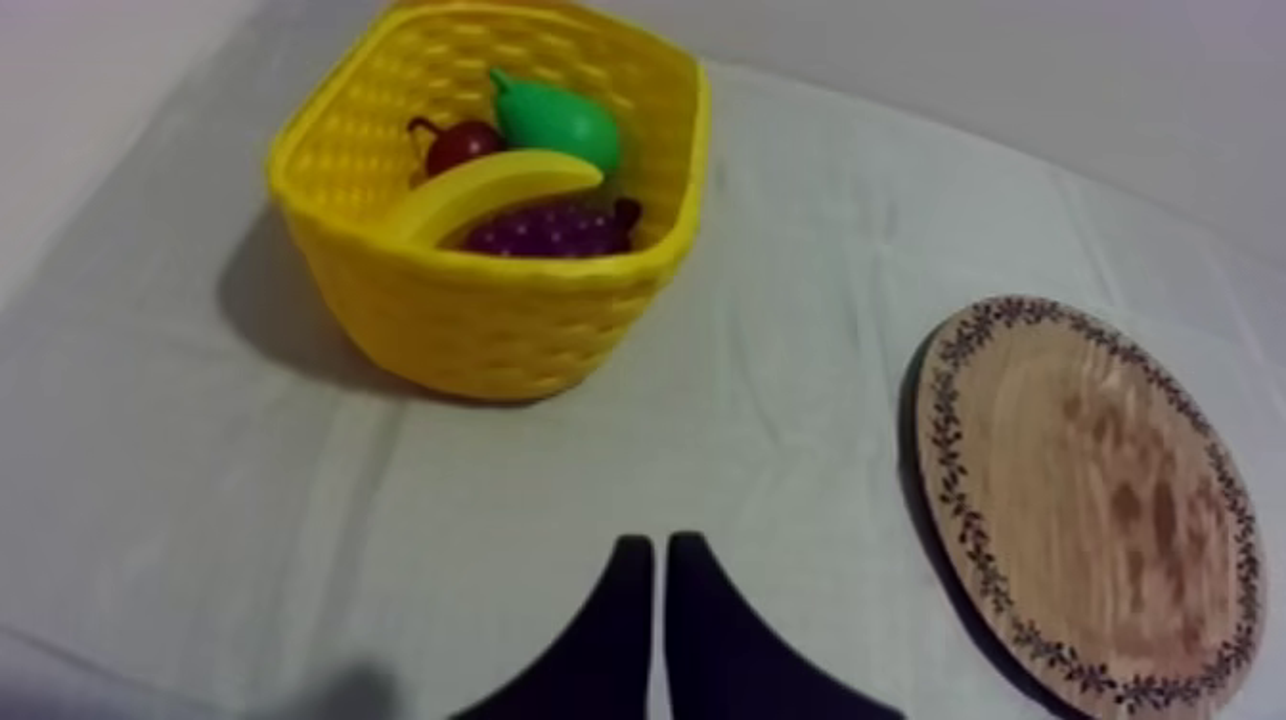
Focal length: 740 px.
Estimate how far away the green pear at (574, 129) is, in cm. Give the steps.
Physical size ≈ 8.1 cm
Edges: (493, 103), (621, 145)
Size in pixels = √((621 - 493)² + (145 - 103)²) = 135 px
Depth = focal length · physical size / size in pixels = 740 · 8.1 / 135 = 44.4 cm
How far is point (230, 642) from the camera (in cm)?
27.2
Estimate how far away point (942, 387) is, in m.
0.413
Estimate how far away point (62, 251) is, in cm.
39.1
